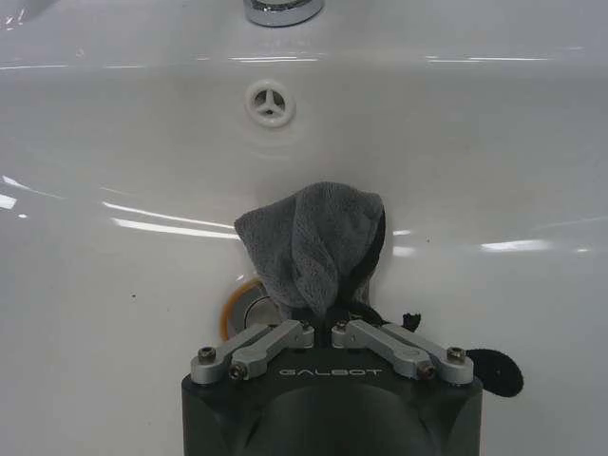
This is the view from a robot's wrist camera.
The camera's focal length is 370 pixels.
Guess how far pixel (199, 111) is from the lens. Give it in cm.
22.5 cm
Compute the depth of pixel (218, 324) in camera coordinates. Give it in cm.
24.5 cm
At what distance from the camera does pixel (322, 165) appear (cm)?
23.4 cm
